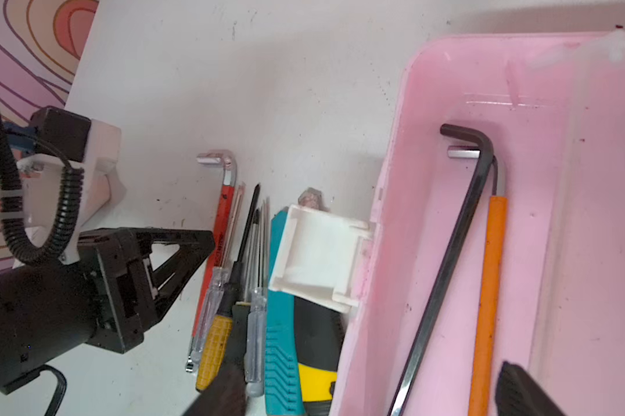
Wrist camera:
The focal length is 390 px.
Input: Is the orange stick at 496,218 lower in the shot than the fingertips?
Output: No.
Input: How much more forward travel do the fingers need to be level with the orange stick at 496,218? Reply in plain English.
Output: It's 0.146 metres.
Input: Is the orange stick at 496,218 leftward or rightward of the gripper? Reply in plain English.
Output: The orange stick at 496,218? right.
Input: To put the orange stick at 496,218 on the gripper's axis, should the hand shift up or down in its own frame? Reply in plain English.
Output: Shift down.
